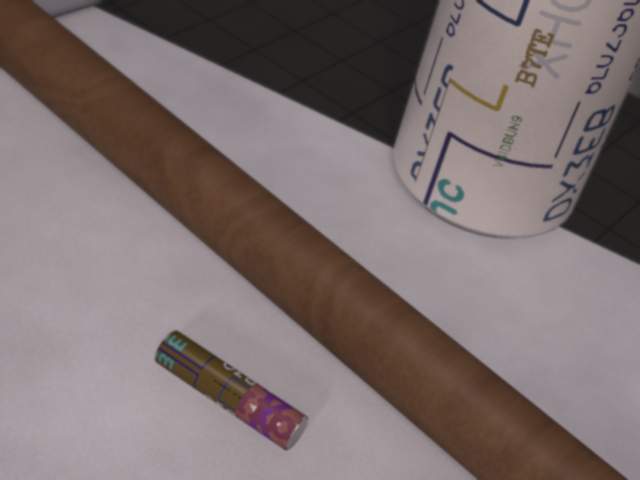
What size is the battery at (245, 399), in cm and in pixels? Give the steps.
True span ≈ 4.5 cm
Opposite edges: (161, 343), (300, 436)
Apparent span = √((300 − 161)² + (436 − 343)²) = 167 px
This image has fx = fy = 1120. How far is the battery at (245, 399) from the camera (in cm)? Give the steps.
Depth = focal length × true span / apparent span = 1120 × 4.5 / 167 = 30.2 cm
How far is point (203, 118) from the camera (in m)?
0.394
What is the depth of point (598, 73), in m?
0.332
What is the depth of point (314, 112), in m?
0.410
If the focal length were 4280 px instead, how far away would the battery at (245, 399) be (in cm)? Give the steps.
Depth = focal length × true span / apparent span = 4280 × 4.5 / 167 = 115.3 cm
